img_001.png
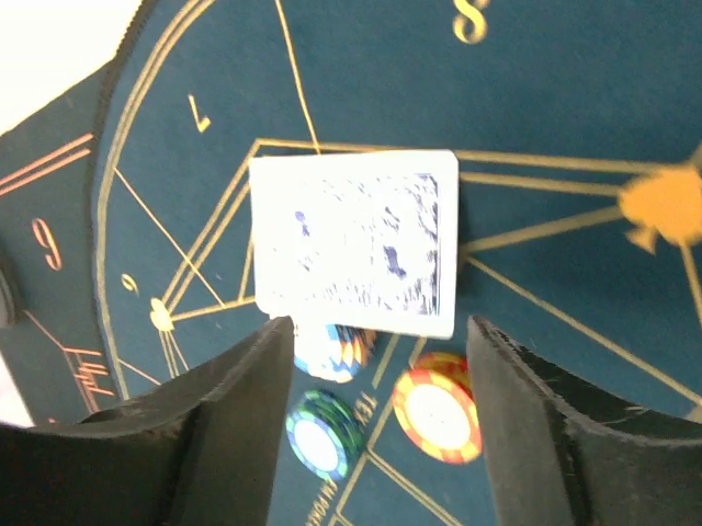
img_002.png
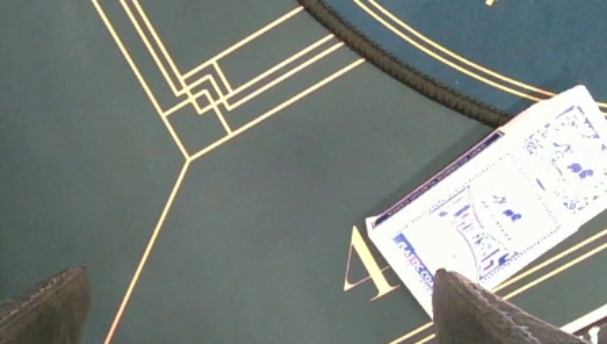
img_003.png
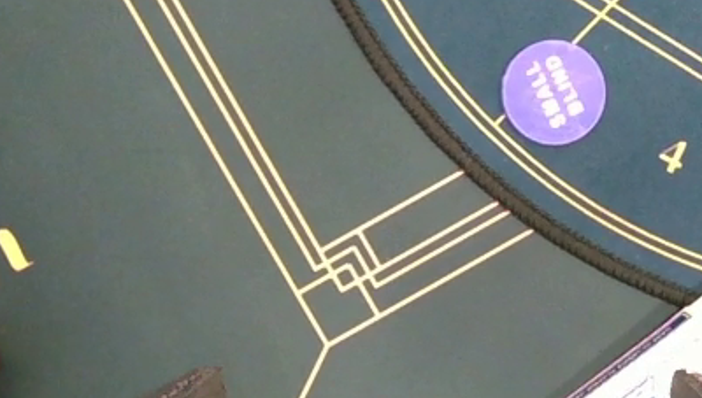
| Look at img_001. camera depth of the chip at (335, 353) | 19.8 cm |
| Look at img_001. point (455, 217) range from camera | 16.1 cm |
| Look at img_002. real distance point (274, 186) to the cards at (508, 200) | 12.4 cm |
